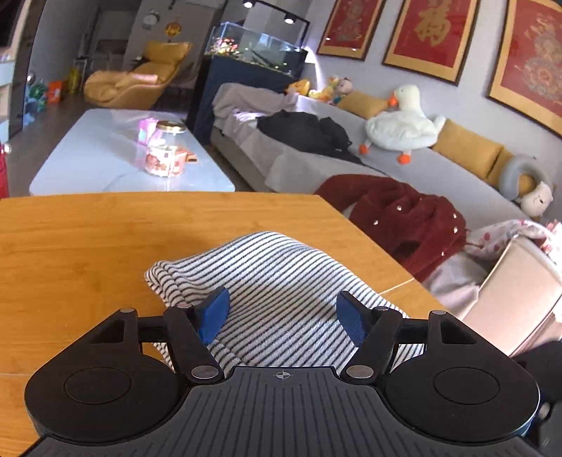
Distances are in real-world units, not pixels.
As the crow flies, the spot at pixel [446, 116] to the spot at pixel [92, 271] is 1.9 m.
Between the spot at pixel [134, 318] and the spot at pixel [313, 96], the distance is 2.6 m.
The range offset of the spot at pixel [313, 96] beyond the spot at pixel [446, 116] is 0.9 m.
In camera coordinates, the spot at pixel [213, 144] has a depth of 2.3 m.
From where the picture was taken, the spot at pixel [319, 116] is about 2.0 m away.
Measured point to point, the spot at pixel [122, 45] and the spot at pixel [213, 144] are 4.5 m apart.
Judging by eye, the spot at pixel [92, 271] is 0.2 m from the camera.
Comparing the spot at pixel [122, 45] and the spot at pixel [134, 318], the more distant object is the spot at pixel [122, 45].
